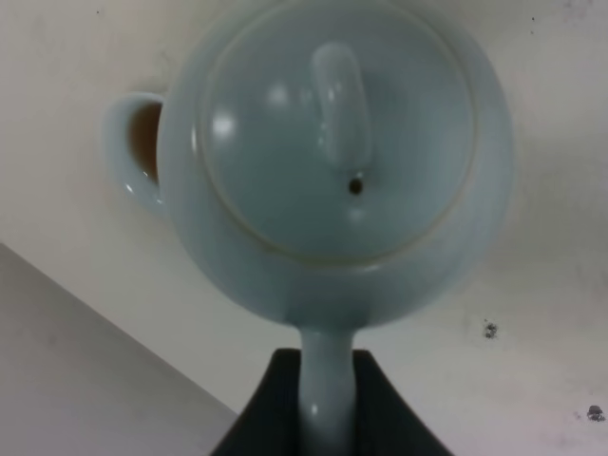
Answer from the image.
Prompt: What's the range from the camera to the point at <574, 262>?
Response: roughly 239 millimetres

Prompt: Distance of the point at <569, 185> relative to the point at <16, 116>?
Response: roughly 271 millimetres

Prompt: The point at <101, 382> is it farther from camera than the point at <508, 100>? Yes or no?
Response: yes

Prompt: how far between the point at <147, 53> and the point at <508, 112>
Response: roughly 153 millimetres

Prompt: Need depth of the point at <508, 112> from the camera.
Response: roughly 212 millimetres

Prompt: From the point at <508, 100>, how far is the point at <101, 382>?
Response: roughly 375 millimetres

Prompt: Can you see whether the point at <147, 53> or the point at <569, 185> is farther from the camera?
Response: the point at <147, 53>

